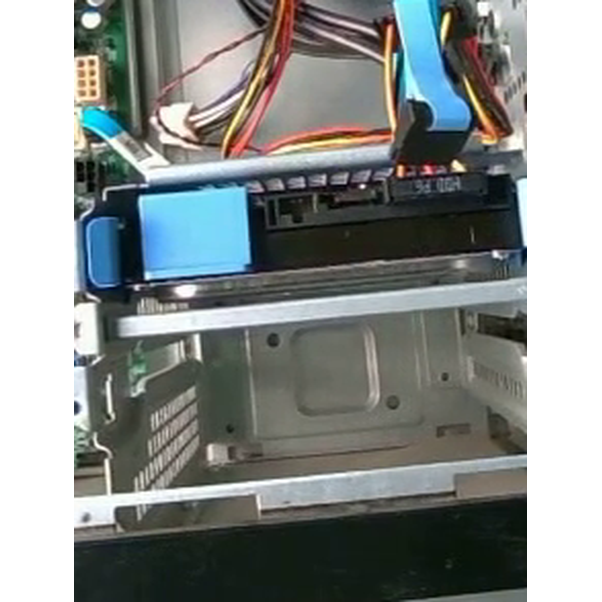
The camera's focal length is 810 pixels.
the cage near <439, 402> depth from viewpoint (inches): 14
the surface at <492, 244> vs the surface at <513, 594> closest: surface at <492, 244>
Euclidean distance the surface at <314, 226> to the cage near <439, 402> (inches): 7
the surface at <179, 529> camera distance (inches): 7
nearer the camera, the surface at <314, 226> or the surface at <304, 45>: surface at <314, 226>
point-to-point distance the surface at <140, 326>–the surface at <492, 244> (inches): 4
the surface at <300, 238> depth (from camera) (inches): 8
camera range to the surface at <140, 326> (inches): 8
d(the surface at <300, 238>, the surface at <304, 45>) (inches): 5
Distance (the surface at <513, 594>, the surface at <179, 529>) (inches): 9
